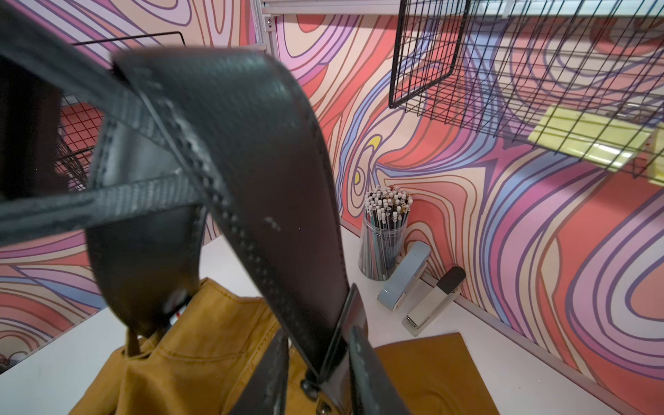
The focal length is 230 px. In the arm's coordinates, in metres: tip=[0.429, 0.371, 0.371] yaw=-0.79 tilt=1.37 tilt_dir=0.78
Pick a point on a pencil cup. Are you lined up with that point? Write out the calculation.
Pencil cup: pixel (382, 247)
Spot straight below the gripper: below the image
Offset right in the image ≈ 0.115 m
Offset up in the image ≈ 0.273 m
Image right, in the arm's axes = (cos(yaw), sin(yaw)) = (cos(-0.79), sin(-0.79)) = (0.704, -0.710)
Image up, in the arm's axes = (-sin(yaw), cos(yaw)) = (0.710, 0.704)
Move = offset right × image right + offset up × image up = 0.115 × (0.704, -0.710) + 0.273 × (0.710, 0.704) = (0.275, 0.111) m
Target = tip + move = (0.429, 0.371) + (0.275, 0.111) = (0.704, 0.482) m
Distance to move = √(0.275² + 0.111²) = 0.297 m
Lined up (within 0.02 m)? 0.297 ≥ 0.02, so no
